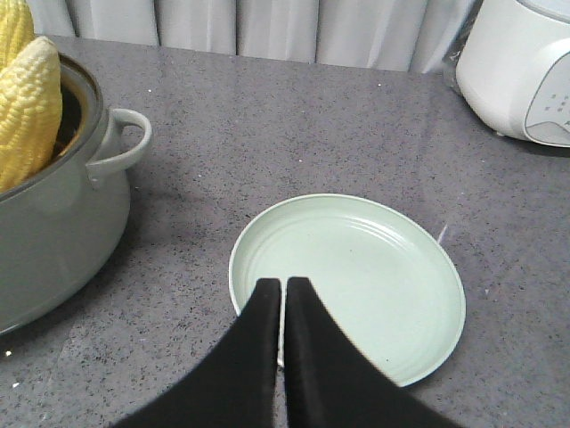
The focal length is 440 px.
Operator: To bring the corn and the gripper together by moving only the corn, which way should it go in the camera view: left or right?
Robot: Right
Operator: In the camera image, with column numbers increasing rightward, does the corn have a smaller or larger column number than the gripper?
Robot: Smaller
